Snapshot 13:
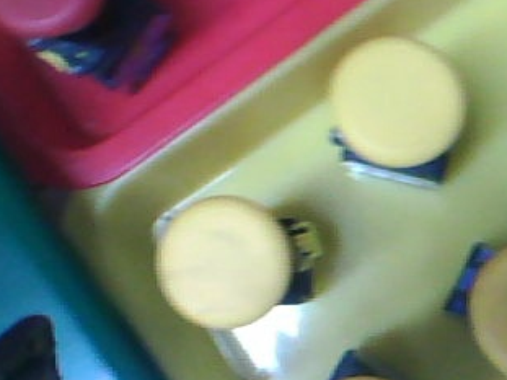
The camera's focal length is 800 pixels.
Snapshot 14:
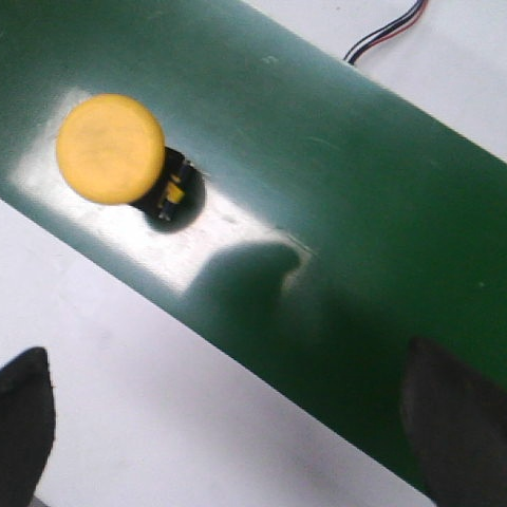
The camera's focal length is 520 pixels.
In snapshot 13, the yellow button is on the right.
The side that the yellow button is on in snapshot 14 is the left.
